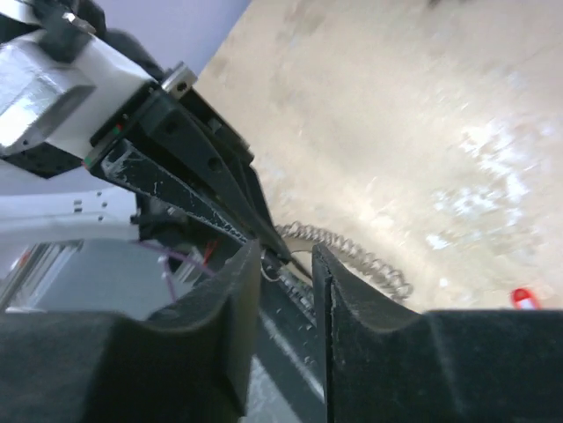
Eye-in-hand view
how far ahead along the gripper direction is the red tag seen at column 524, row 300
The remaining forward travel before the fingers are even with the red tag seen at column 524, row 300 is 7.0 cm.
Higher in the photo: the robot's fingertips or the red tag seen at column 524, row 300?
The robot's fingertips are higher in the photo.
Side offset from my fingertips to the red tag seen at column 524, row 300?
Lining my fingers up with the red tag seen at column 524, row 300 takes a sideways move of 24.4 cm to the right.
